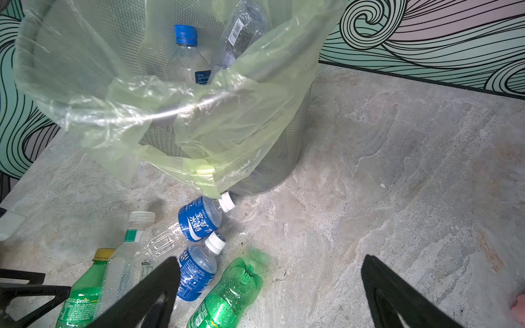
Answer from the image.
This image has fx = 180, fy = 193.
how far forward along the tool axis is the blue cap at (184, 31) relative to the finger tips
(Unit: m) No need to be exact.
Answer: Something like 0.25 m.
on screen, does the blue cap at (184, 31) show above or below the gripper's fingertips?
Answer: In the picture, the blue cap at (184, 31) is above the gripper's fingertips.
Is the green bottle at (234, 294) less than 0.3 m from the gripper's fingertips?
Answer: Yes.
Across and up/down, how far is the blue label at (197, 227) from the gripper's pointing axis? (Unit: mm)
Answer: Move the gripper 114 mm to the left and 137 mm down.
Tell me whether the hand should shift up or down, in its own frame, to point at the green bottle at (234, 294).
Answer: It's down in the gripper's frame.
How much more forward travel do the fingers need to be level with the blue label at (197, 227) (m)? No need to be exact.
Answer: The blue label at (197, 227) is 0.16 m ahead.
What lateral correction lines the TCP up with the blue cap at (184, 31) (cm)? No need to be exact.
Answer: 12 cm to the left or so.
